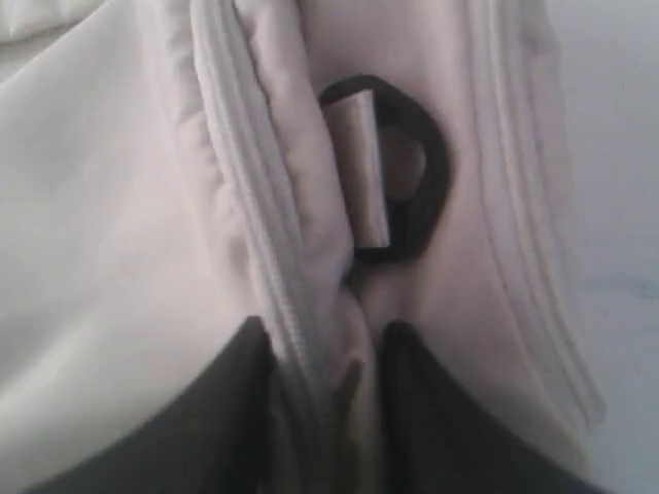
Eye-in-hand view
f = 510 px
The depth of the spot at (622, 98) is 256 mm.
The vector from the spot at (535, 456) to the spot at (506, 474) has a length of 8 mm.
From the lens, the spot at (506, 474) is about 64 mm away.
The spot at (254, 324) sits 110 mm from the camera.
